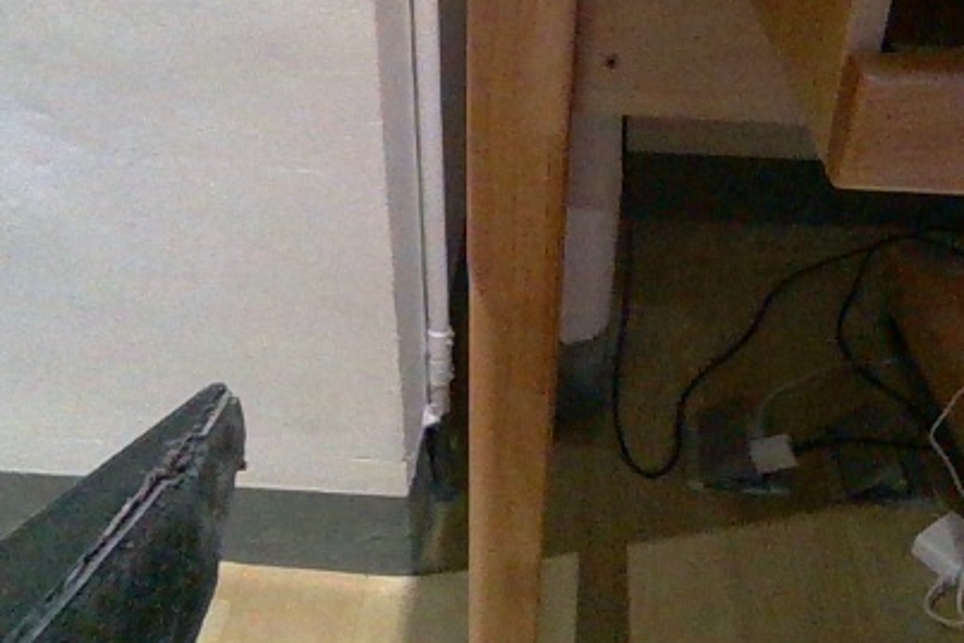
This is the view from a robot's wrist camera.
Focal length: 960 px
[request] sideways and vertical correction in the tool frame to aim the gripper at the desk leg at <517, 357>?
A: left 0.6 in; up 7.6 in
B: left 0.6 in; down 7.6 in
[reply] B
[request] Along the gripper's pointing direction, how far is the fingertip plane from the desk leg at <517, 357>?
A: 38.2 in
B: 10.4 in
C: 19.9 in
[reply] B
